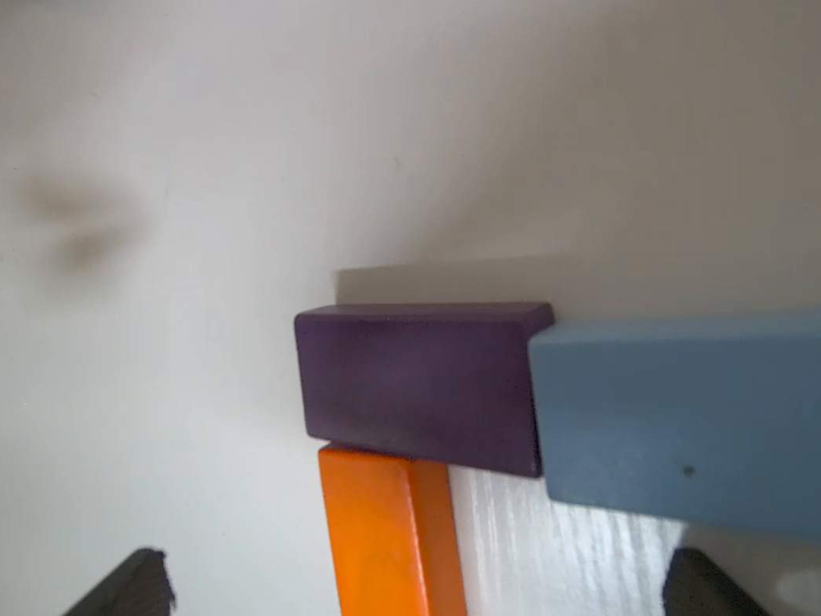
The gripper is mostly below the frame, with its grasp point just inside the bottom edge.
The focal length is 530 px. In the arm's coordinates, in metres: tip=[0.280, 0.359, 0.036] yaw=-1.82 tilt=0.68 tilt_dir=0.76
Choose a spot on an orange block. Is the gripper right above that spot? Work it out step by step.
Orange block: at (399, 599)
Spot straight below the gripper: (488, 512)
Offset right in the image ≈ -0.016 m
Offset up in the image ≈ -0.021 m
Image right, in the arm's axes = (cos(yaw), sin(yaw)) = (cos(-1.82), sin(-1.82)) = (-0.247, -0.969)
Image up, in the arm's axes = (-sin(yaw), cos(yaw)) = (0.969, -0.247)
Move = offset right * image right + offset up * image up = -0.016 * (-0.247, -0.969) + (-0.021) * (0.969, -0.247) = (-0.016, 0.021) m
New position = tip + move = (0.280, 0.359) + (-0.016, 0.021) = (0.264, 0.380) m
Distance to move = sqrt((-0.016)^2 + 0.021^2) = 0.026 m
Lined up (within 0.02 m)? 0.026 >= 0.02, so no
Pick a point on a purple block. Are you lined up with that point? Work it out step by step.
Purple block: at (419, 387)
Spot straight below the gripper: (488, 512)
Offset right in the image ≈ -0.010 m
Offset up in the image ≈ 0.030 m
Image right, in the arm's axes = (cos(yaw), sin(yaw)) = (cos(-1.82), sin(-1.82)) = (-0.247, -0.969)
Image up, in the arm's axes = (-sin(yaw), cos(yaw)) = (0.969, -0.247)
Move = offset right * image right + offset up * image up = -0.010 * (-0.247, -0.969) + 0.030 * (0.969, -0.247) = (0.032, 0.002) m
New position = tip + move = (0.280, 0.359) + (0.032, 0.002) = (0.312, 0.361) m
Distance to move = sqrt(0.032^2 + 0.002^2) = 0.032 m
Lined up (within 0.02 m)? 0.032 >= 0.02, so no
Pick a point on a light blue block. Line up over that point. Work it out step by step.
Light blue block: at (779, 428)
Spot straight below the gripper: (488, 512)
Offset right in the image ≈ 0.052 m
Offset up in the image ≈ 0.034 m
Image right, in the arm's axes = (cos(yaw), sin(yaw)) = (cos(-1.82), sin(-1.82)) = (-0.247, -0.969)
Image up, in the arm's axes = (-sin(yaw), cos(yaw)) = (0.969, -0.247)
Move = offset right * image right + offset up * image up = 0.052 * (-0.247, -0.969) + 0.034 * (0.969, -0.247) = (0.020, -0.059) m
New position = tip + move = (0.280, 0.359) + (0.020, -0.059) = (0.300, 0.300) m
Distance to move = sqrt(0.020^2 + (-0.059)^2) = 0.062 m
Lined up already (within 0.02 m)? 0.062 >= 0.02, so no
